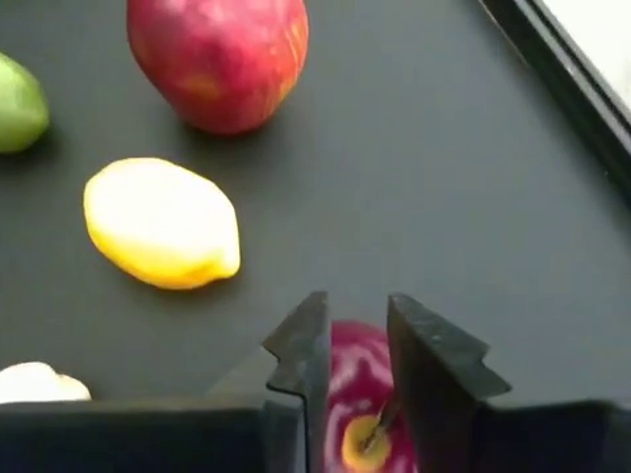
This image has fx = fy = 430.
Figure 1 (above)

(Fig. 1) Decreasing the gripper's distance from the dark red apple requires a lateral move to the left.
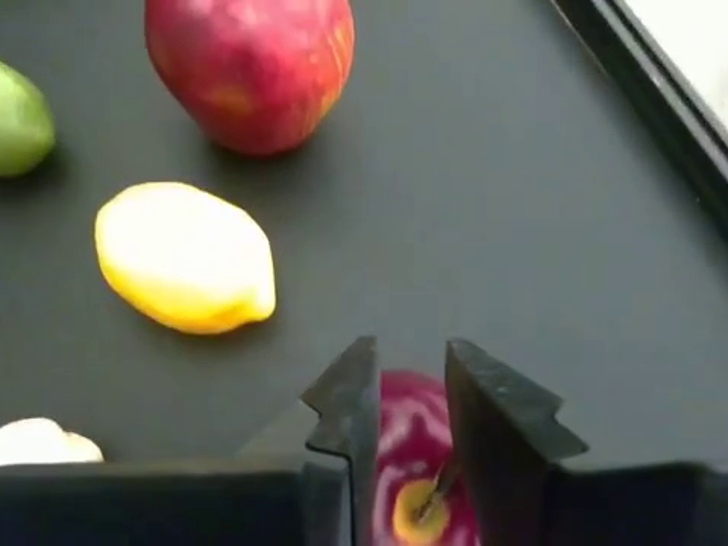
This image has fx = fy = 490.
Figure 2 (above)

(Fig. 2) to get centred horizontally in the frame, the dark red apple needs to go right.
